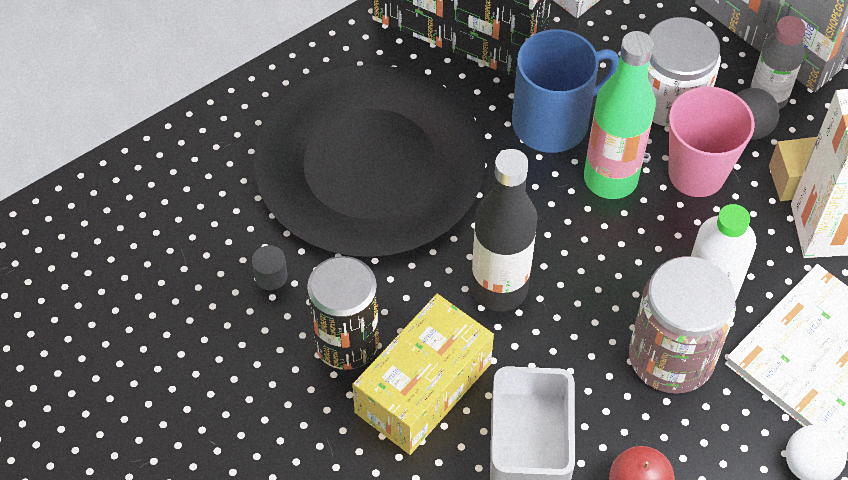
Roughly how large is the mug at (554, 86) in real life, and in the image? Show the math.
Physical span ≈ 13.3 cm
Opposite edges: (528, 145), (579, 35)
Span in the image = √((579 - 528)² + (145 - 35)²) = 121 px
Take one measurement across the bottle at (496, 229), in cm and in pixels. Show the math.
Physical span ≈ 5.8 cm
Opposite edges: (475, 228), (535, 232)
Span in the image = √((535 - 475)² + (232 - 228)²) = 60 px
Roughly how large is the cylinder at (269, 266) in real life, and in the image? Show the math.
Physical span ≈ 4.6 cm
Opposite edges: (266, 246), (273, 289)
Span in the image = √((273 - 266)² + (289 - 246)²) = 44 px
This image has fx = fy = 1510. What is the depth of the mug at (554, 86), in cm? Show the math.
Distance = focal length × physical span / span in the image = 1510 × 13.3 / 121 = 166.0 cm
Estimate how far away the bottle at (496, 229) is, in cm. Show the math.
Distance = focal length × physical span / span in the image = 1510 × 5.8 / 60 = 146.0 cm
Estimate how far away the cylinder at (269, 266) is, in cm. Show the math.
Distance = focal length × physical span / span in the image = 1510 × 4.6 / 44 = 157.9 cm
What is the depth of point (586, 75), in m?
1.65
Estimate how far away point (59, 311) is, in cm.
156.7
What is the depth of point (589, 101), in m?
1.63
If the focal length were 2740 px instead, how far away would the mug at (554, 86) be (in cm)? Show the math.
Distance = focal length × physical span / span in the image = 2740 × 13.3 / 121 = 301.2 cm
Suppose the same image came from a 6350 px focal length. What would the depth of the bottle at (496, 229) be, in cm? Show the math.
Distance = focal length × physical span / span in the image = 6350 × 5.8 / 60 = 613.8 cm
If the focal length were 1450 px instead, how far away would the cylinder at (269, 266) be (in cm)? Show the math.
Distance = focal length × physical span / span in the image = 1450 × 4.6 / 44 = 151.6 cm
